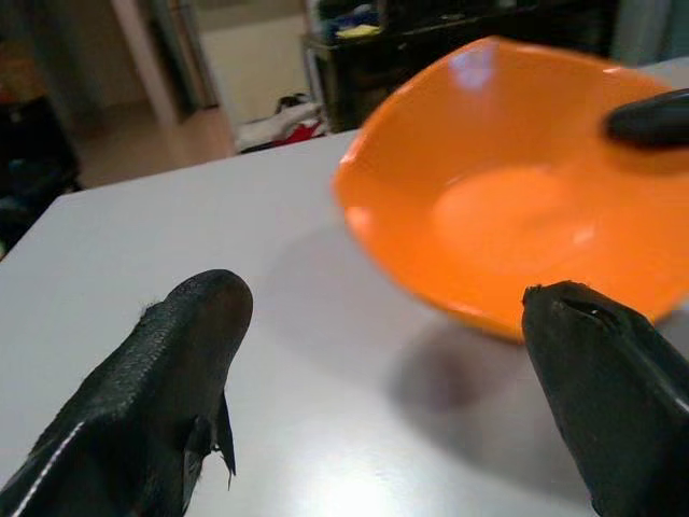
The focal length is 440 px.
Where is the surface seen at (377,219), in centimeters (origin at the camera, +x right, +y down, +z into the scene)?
(1.8, -2.3, 25.3)

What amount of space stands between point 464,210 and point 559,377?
20.7 centimetres

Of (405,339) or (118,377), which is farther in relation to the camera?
(405,339)

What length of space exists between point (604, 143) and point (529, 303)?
213mm

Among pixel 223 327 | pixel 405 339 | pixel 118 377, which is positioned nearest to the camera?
pixel 118 377

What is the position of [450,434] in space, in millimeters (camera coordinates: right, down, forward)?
(57, 97, 239)

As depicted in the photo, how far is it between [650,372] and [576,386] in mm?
17

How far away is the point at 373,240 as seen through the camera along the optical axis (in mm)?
236

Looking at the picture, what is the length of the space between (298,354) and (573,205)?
0.201 metres

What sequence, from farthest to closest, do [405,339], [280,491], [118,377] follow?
1. [405,339]
2. [280,491]
3. [118,377]

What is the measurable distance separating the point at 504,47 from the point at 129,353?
28.9 cm

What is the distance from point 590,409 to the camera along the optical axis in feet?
0.248

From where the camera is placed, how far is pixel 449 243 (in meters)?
0.265

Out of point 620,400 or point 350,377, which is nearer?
point 620,400

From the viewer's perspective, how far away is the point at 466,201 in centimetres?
28.5

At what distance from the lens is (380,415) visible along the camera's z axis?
25.5 cm

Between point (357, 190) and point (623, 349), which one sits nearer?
point (623, 349)

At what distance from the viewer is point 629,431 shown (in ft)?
0.219

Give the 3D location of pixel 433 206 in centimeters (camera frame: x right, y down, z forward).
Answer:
(5.6, -3.4, 28.5)

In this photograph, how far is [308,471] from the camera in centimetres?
23.3

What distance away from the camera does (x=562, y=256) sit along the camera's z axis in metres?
0.246

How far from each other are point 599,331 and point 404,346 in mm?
229

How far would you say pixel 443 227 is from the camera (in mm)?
275
